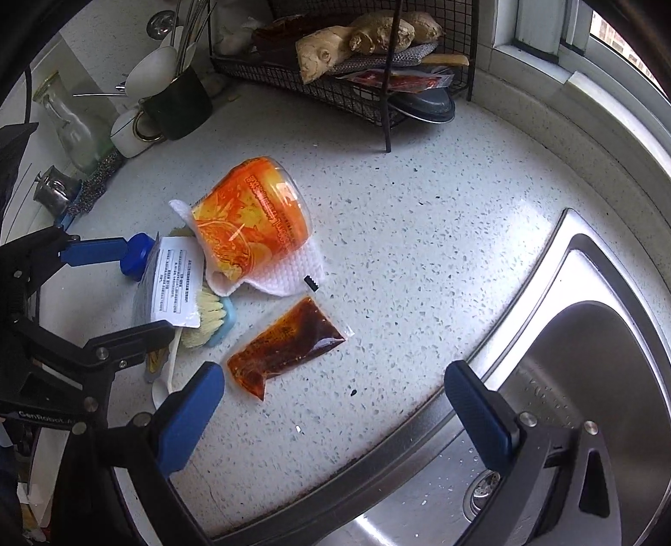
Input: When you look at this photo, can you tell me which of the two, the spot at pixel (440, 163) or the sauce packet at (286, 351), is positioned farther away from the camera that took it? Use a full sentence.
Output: Of the spot at pixel (440, 163) and the sauce packet at (286, 351), the camera is farther from the spot at pixel (440, 163).
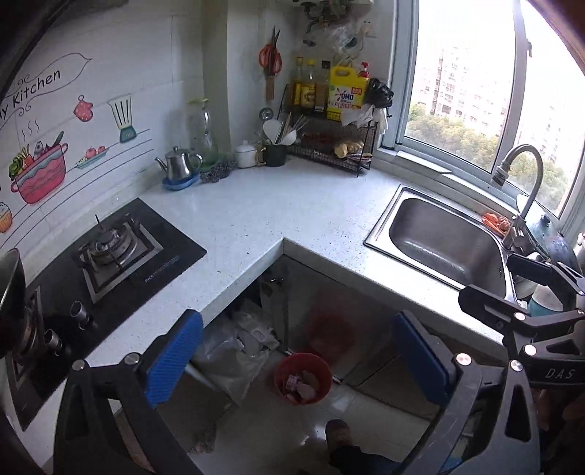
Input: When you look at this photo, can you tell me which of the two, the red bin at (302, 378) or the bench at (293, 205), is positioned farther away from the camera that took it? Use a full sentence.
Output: Of the red bin at (302, 378) and the bench at (293, 205), the camera is farther from the red bin.
